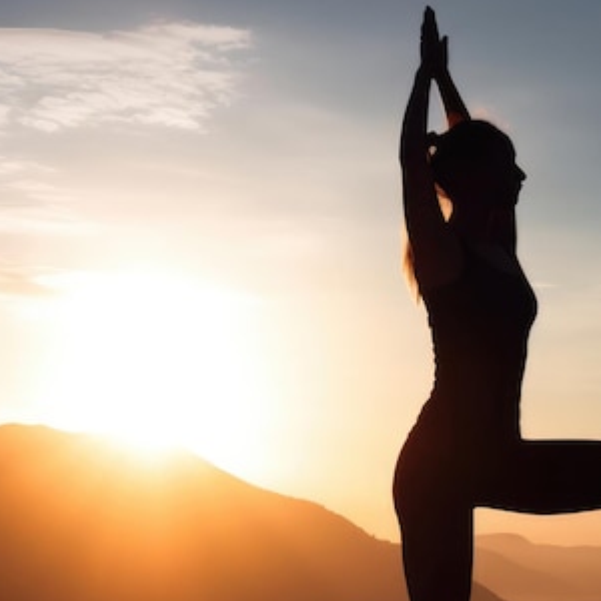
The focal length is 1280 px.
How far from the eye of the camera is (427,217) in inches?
208

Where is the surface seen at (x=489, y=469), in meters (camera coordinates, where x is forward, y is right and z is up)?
(5.20, 0.77, -0.69)

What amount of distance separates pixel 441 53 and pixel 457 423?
1729 mm

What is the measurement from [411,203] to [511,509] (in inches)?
53.4

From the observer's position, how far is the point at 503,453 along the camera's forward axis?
17.1 feet

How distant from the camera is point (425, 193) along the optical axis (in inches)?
209

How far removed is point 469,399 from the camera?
5260 mm

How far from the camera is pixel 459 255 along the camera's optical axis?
17.3ft

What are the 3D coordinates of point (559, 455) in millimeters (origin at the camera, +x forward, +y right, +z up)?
(5130, 1046, -626)

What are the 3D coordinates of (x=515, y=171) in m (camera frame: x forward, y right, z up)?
(5.61, 0.94, 0.56)

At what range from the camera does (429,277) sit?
17.3ft

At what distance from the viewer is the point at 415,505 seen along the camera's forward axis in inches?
209

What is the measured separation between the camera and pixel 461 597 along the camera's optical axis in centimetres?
545

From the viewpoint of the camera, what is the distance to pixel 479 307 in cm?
525
